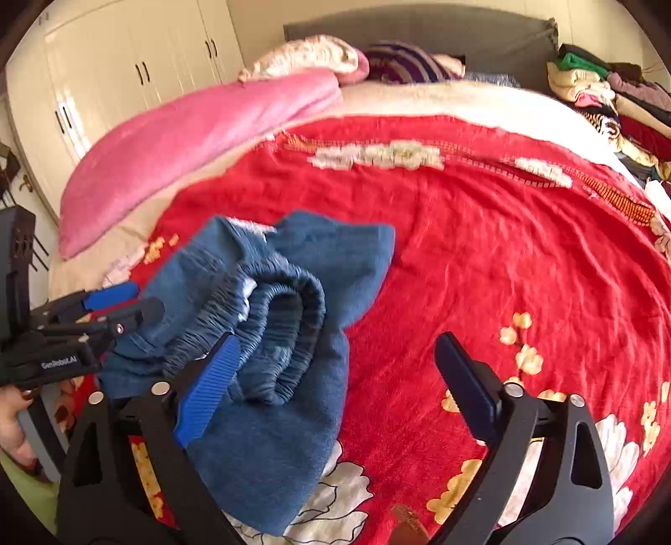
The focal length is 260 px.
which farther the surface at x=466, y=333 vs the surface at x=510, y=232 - the surface at x=510, y=232
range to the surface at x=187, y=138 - 52.7 cm
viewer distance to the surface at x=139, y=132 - 49.3 cm
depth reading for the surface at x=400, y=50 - 101.9 cm
